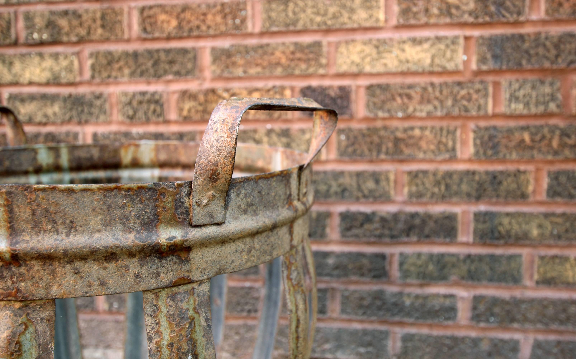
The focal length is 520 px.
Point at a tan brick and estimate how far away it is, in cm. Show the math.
Location: (460, 268)
Edges: (399, 265), (521, 269)
Apparent span = √((521 − 399)² + (269 − 265)²) = 122 px
True span ≈ 19.5 cm
Distance from the camera = focal length × true span / apparent span = 520 × 19.5 / 122 = 83.1 cm
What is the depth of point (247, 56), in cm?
82.4
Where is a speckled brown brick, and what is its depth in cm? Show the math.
Location: (400, 55)
Edges: (336, 57), (461, 52)
Apparent span = √((461 − 336)² + (57 − 52)²) = 125 px
True span ≈ 19.1 cm
Distance from the camera = focal length × true span / apparent span = 520 × 19.1 / 125 = 79.5 cm
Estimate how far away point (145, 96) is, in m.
0.846
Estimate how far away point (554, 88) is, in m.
0.784
